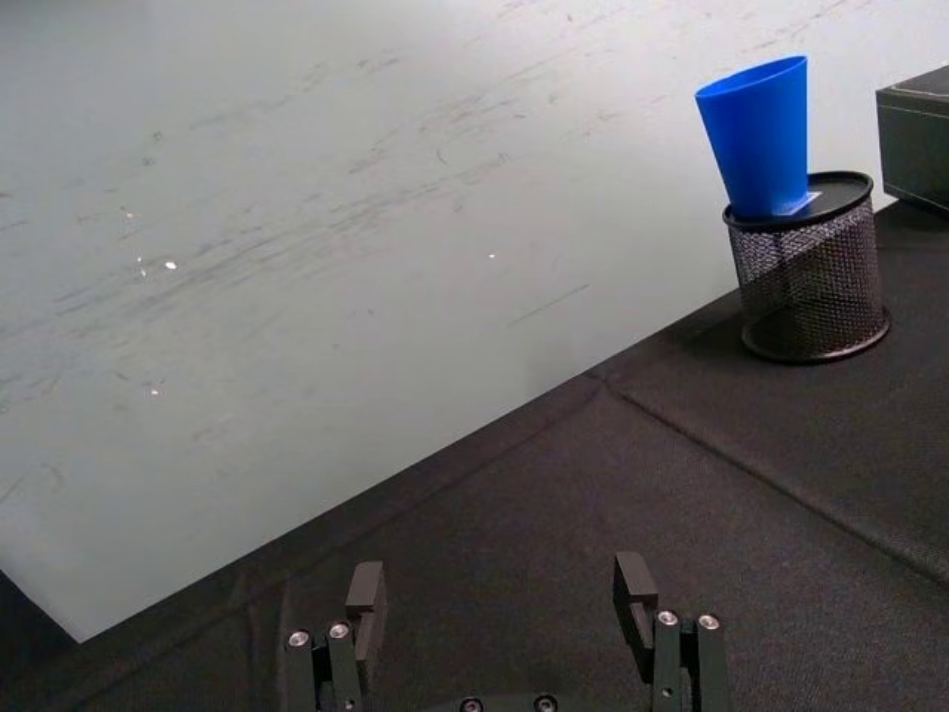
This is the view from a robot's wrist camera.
[request] In the real world, how long is the blue cup @ column 752, row 110? Roughly is fine. Answer in a sentence.
[reply] A ruler laid along the blue cup @ column 752, row 110 would read about 94 mm.
[request] Estimate how far from the lens the blue cup @ column 752, row 110 is. Roughly is fine. Answer in a sentence.
[reply] The picture puts the blue cup @ column 752, row 110 at a depth of 334 mm.
